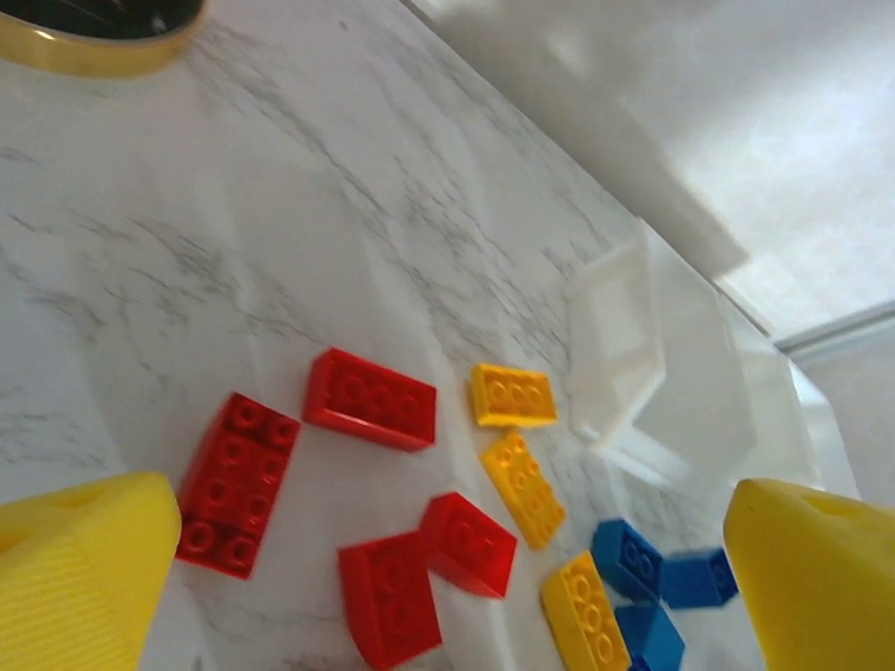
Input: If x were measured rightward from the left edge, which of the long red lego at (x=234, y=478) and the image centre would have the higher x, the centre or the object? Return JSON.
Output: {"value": "the centre"}
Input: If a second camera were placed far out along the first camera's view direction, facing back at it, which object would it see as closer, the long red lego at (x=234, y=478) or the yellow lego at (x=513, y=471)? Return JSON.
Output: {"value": "the yellow lego"}
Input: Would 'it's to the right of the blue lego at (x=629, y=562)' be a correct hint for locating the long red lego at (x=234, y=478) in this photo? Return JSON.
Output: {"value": "no"}
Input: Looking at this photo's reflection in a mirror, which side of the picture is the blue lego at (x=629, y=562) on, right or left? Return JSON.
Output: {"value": "left"}
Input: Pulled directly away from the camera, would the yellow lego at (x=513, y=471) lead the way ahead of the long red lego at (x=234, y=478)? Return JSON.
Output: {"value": "yes"}
